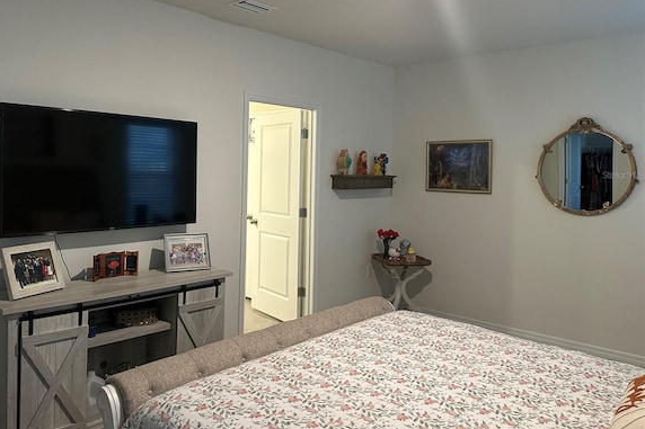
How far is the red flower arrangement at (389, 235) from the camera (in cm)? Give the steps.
Endpoints: (377, 234), (399, 234)
True span ≈ 21.7 cm
Span in the image = 399 - 377 = 22 px
Focal length ≈ 500 px
Distance from the camera = focal length * true span / span in the image = 500 * 21.7 / 22 = 493.2 cm
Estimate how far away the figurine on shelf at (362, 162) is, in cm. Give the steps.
Endpoints: (362, 150), (361, 174)
True span ≈ 24.2 cm
Span in the image = sqrt((362 - 361)^2 + (174 - 150)^2) = 24 px
Distance from the camera = focal length * true span / span in the image = 500 * 24.2 / 24 = 504.2 cm
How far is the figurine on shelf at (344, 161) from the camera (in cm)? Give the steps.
Endpoints: (344, 148), (342, 174)
True span ≈ 24.6 cm
Span in the image = sqrt((344 - 342)^2 + (174 - 148)^2) = 26 px
Distance from the camera = focal length * true span / span in the image = 500 * 24.6 / 26 = 473.1 cm
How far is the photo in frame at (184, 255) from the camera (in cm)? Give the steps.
Endpoints: (164, 252), (209, 252)
True span ≈ 30.4 cm
Span in the image = 209 - 164 = 45 px
Distance from the camera = focal length * true span / span in the image = 500 * 30.4 / 45 = 337.8 cm
